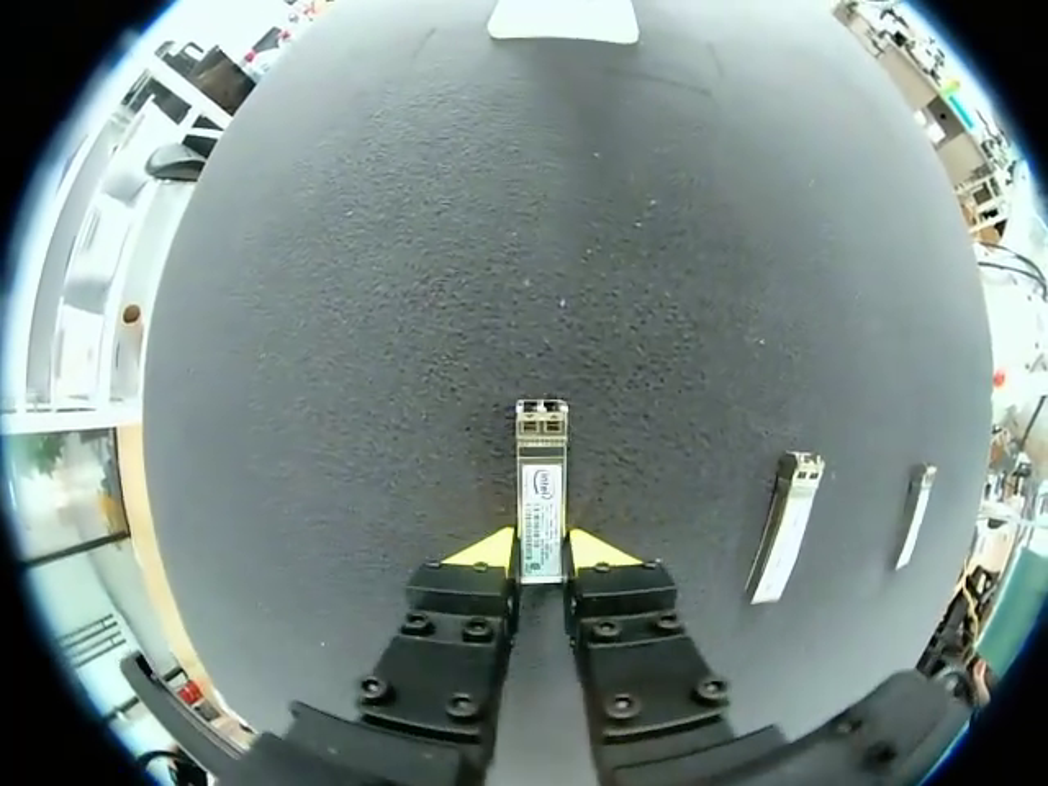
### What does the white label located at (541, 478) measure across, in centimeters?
1.3 cm

